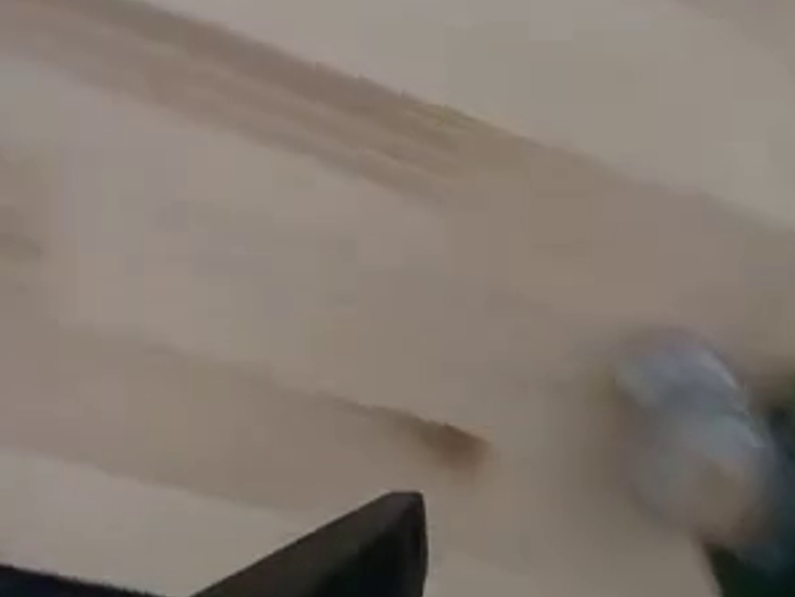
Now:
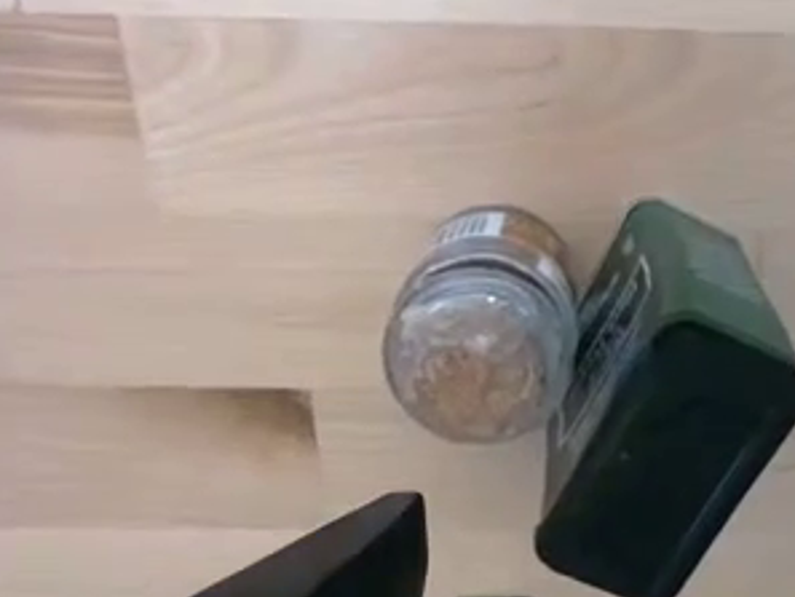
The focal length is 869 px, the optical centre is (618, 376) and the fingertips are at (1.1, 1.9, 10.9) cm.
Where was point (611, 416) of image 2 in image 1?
out of view
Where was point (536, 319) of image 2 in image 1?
[762, 460]
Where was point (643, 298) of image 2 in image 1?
out of view
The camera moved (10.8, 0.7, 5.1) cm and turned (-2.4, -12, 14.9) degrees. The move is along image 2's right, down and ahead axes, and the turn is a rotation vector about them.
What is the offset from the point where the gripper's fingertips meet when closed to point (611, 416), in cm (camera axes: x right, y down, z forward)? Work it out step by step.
Match in image 1: out of view, so can't triangulate
Depth ≈ 15.6 cm
Right of the camera = (x - centre x) · depth / focal length = (611 - 618) · 15.6 / 869 = -0.1 cm
Down from the camera = (y - centre y) · depth / focal length = (416 - 376) · 15.6 / 869 = 0.7 cm
Offset = (right, down, depth) - fingertips = (-0.1, 0.7, 15.6) - (1.1, 1.9, 10.9) = (-1.2, -1.2, 4.7) cm
Is that point where the fingertips would close? no
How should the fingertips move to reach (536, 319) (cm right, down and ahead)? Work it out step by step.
Match in image 1: (762, 460)
Lens distortion: small
Corrected for the turn = (762, 460) rotated by (2.4, 12, -14.9) degrees = (969, 361)
Disparity in x = 969 - 536 = 433 px
Pixels from centre = 969 - 618 = 351 px
Depth = (focal length · move right - pixels from centre · move ahead) / disparity = (869 · 10.8 - 351 · 5.1) / 433 = (9385.2 - 1790.1) / 433 = 7595.1 / 433 = 17.5 cm
Right of the camera = (x - centre x) · depth / focal length = (536 - 618) · 17.5 / 869 = -1.7 cm
Down from the camera = (y - centre y) · depth / focal length = (319 - 376) · 17.5 / 869 = -1.1 cm
Offset = (right, down, depth) - fingertips = (-1.7, -1.1, 17.5) - (1.1, 1.9, 10.9) = (-2.8, -3.0, 6.6) cm
Is that point where the fingertips would close? no
